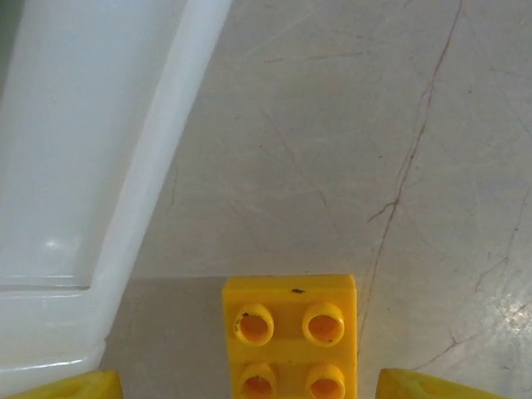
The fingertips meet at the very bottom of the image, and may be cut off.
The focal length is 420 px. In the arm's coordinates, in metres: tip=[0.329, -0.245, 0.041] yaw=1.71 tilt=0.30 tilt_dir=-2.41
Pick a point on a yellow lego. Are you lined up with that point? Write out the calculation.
Yellow lego: at (291, 333)
Going straight down, the gripper lands at: (254, 369)
Gap right in the image ≈ 0.008 m
Gap up in the image ≈ 0.010 m
Image right, in the arm's axes = (cos(yaw), sin(yaw)) = (cos(1.71), sin(1.71)) = (-0.139, 0.990)
Image up, in the arm's axes = (-sin(yaw), cos(yaw)) = (-0.990, -0.139)
Move = gap right * image right + gap up * image up = 0.008 * (-0.139, 0.990) + 0.010 * (-0.990, -0.139) = (-0.011, 0.007) m
Goal = tip + move = (0.329, -0.245) + (-0.011, 0.007) = (0.318, -0.238) m
Length of the move = sqrt((-0.011)^2 + 0.007^2) = 0.013 m
Lined up (within 0.02 m)? 0.013 < 0.02, so yes
